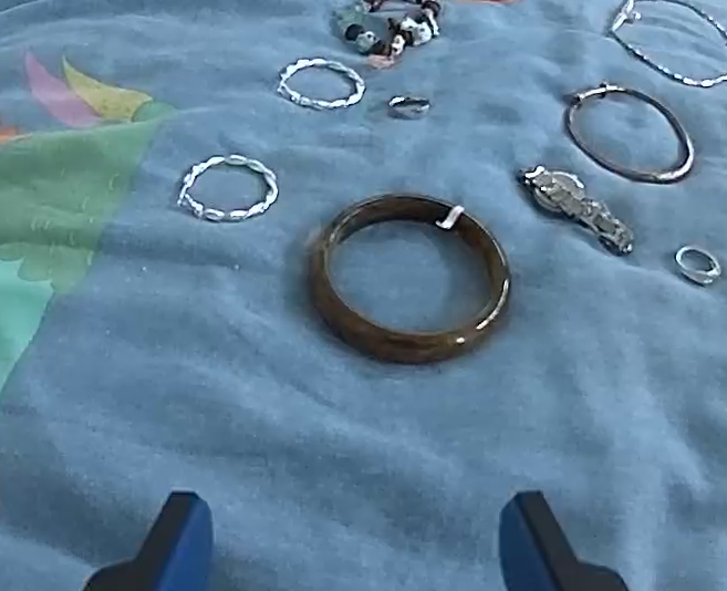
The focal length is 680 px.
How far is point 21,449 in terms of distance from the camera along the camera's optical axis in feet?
0.625

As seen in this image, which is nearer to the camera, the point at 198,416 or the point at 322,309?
the point at 198,416

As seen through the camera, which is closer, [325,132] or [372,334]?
[372,334]

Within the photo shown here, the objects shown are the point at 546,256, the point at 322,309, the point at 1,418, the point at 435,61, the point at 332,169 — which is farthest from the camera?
the point at 435,61

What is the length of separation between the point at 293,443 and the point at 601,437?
9.9 cm

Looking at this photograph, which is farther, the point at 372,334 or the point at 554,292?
the point at 554,292

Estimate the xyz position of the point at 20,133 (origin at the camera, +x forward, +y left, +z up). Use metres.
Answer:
(0.293, 0.165, 0.080)

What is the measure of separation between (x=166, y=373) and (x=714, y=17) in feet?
1.558

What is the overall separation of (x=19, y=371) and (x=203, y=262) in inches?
3.09

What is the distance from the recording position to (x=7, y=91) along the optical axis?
1.025 feet

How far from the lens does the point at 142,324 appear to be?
22.6 cm

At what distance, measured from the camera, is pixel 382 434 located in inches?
8.06

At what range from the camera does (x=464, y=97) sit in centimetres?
32.6

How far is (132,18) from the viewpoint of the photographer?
13.94 inches

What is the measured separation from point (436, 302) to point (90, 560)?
14.6cm

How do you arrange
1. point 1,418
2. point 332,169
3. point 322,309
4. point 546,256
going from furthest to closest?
point 332,169, point 546,256, point 322,309, point 1,418

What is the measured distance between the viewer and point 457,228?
26.9cm

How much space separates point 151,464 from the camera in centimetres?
19.1

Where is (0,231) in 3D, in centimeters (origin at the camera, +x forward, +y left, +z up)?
(25.2, 15.0, 2.8)

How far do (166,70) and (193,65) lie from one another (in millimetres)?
14

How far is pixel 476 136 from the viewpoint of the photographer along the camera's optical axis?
1.012ft

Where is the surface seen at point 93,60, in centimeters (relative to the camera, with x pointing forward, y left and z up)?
(32.8, 14.3, 12.7)

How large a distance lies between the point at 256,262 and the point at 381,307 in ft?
0.162
